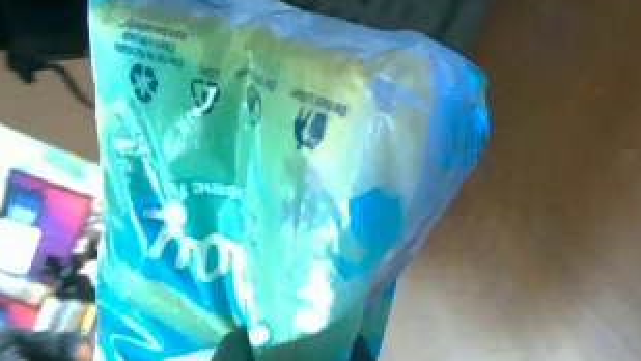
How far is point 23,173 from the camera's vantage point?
2.708 meters

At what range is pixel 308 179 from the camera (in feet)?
0.272

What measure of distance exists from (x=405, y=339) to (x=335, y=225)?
55.0 cm

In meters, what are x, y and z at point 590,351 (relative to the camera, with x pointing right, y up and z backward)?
(0.160, -0.101, -0.417)

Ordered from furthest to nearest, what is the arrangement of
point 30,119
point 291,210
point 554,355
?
point 30,119
point 554,355
point 291,210

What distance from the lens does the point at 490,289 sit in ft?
1.710

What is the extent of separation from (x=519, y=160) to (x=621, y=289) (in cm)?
15.2

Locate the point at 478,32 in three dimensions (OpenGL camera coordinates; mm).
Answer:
(156, 148, -667)

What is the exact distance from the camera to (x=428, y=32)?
2.225ft

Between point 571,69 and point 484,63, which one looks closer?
point 571,69

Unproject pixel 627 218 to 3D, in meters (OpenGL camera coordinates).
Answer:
(0.187, -0.023, -0.423)

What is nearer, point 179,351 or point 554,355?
point 179,351

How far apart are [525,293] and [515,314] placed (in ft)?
0.054

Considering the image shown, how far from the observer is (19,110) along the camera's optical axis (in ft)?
3.165

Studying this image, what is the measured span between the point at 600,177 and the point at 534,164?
7.2 centimetres

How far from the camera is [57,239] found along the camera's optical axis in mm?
2818

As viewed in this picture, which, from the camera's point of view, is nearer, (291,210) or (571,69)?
(291,210)

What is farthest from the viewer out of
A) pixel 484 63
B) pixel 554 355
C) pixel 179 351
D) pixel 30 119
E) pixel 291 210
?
pixel 30 119

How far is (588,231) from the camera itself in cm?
45.0

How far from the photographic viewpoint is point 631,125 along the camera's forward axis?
0.442m

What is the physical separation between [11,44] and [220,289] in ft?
1.392

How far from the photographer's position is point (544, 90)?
539 millimetres
